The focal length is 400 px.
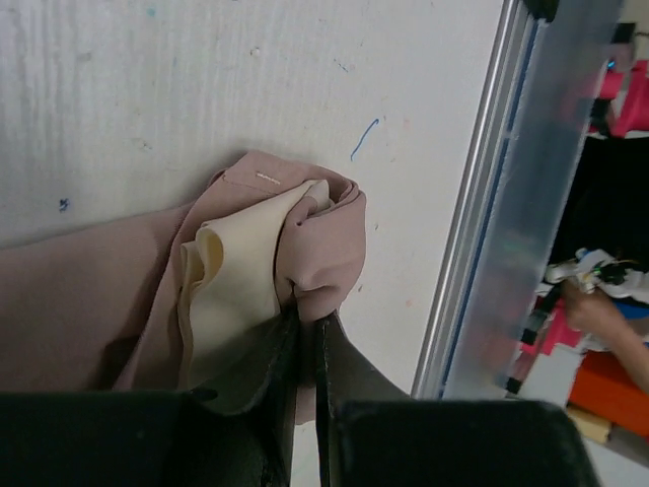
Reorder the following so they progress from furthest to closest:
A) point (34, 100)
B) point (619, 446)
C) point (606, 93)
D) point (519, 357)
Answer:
point (619, 446), point (519, 357), point (606, 93), point (34, 100)

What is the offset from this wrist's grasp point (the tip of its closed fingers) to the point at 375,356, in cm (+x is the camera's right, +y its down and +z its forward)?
(3.5, 4.3, 9.3)

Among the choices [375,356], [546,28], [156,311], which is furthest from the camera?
[546,28]

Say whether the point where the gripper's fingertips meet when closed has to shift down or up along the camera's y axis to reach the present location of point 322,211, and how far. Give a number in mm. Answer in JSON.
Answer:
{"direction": "up", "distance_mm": 35}

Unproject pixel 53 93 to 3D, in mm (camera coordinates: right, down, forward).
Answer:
(-54, -30, 75)

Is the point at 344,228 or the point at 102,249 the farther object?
the point at 344,228

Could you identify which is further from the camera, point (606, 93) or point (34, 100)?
point (606, 93)

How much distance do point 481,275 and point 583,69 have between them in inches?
14.21

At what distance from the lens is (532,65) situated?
1.057ft

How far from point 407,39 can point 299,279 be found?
0.122 metres

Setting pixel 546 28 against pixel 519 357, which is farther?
pixel 519 357

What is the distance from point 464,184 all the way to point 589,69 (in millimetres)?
445

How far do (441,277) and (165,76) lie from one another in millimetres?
247

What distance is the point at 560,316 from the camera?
38.40 inches

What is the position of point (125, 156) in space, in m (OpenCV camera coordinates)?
(-0.047, -0.021, 0.090)

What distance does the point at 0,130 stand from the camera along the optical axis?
7.1 centimetres

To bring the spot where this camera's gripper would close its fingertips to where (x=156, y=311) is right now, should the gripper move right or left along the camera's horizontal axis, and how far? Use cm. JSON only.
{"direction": "left", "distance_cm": 3.5}

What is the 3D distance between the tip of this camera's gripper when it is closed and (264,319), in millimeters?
31

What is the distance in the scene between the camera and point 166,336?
0.336ft

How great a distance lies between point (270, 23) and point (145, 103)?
4.5 centimetres

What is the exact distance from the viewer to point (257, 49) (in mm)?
110

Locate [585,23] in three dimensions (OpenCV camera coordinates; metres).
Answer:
(0.297, -0.260, 0.456)

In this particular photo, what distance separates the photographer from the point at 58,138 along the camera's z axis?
0.078 m

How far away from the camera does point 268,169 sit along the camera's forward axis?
117mm

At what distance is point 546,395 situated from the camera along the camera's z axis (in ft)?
7.461

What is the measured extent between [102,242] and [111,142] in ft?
0.073

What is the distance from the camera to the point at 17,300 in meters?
0.078
